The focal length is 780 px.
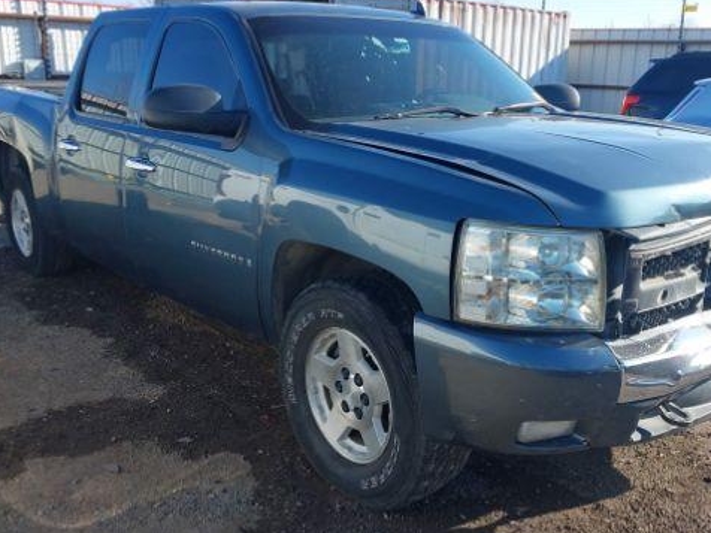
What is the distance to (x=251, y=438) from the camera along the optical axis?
3.66 meters

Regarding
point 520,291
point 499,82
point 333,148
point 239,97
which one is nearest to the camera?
point 520,291

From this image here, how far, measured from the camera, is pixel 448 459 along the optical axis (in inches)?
111

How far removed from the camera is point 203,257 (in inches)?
148

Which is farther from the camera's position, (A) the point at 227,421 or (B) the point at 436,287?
(A) the point at 227,421

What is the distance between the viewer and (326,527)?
9.67 ft

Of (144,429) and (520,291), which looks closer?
(520,291)

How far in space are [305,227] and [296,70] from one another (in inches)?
36.1

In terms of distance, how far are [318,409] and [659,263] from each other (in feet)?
4.89

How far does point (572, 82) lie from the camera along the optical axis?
17727 millimetres

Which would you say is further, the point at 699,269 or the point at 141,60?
the point at 141,60

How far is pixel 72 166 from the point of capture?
4.94 m

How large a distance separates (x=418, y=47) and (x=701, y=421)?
7.64ft

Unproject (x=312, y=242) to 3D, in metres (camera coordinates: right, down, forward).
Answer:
(-0.17, -0.09, 3.07)

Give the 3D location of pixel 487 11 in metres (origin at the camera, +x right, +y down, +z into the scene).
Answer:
(2.57, -4.97, 15.00)

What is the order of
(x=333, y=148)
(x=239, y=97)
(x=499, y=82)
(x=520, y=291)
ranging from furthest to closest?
(x=499, y=82)
(x=239, y=97)
(x=333, y=148)
(x=520, y=291)

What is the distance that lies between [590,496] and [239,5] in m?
2.85

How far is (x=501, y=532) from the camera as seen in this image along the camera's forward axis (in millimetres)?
2919

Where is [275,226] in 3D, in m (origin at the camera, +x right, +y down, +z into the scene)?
(-0.33, -0.17, 3.23)

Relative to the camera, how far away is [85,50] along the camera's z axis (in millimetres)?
5132

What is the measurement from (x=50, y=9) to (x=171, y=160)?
46.1ft

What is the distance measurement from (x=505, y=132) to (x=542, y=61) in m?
14.6

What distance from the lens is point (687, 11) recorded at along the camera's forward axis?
16471 mm
